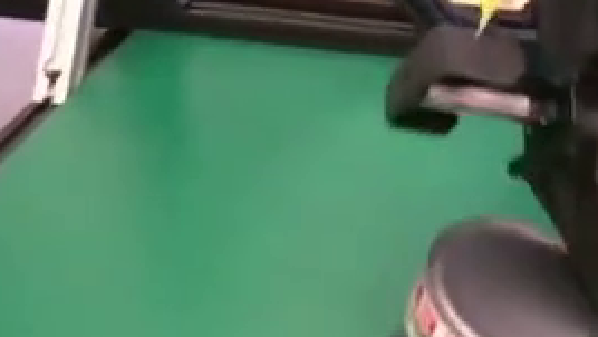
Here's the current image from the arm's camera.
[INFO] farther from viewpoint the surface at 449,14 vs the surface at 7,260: The surface at 449,14
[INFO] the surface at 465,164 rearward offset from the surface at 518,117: 162 millimetres
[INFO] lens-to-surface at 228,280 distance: 346 millimetres
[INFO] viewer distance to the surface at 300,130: 458 millimetres
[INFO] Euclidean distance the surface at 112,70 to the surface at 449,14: 229 millimetres
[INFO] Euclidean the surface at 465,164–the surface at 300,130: 104 millimetres
